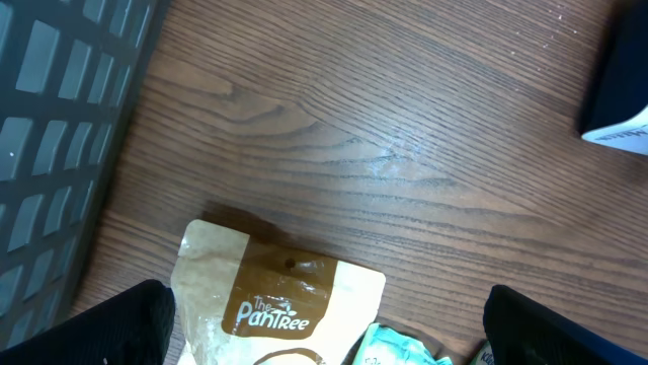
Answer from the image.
Need the closer of the spot at x=109, y=56 and the spot at x=199, y=180 to the camera.

The spot at x=109, y=56

What's the distance between the Pantree pouch at x=273, y=304 and the spot at x=146, y=238, in centimeters?

11.2 cm

depth of the spot at x=390, y=183
(Unit: centimeters)

25.7 cm

What's the range from the camera to the Pantree pouch at x=273, y=304, in centimeters?

22.6 cm

Does the gap between the lens and the spot at x=499, y=88 exceed 48 cm? Return a boolean.

False

Give me the direct distance from the spot at x=109, y=56 to the spot at x=499, y=88. (Unit: centimeters)

26.2 cm

Any idea how far the spot at x=433, y=72 is from the spot at x=390, y=183, in centimeters?

9.1 cm

How far apart, point to point, are the spot at x=392, y=80 and the spot at x=199, y=180, in centimeters?

16.4 cm

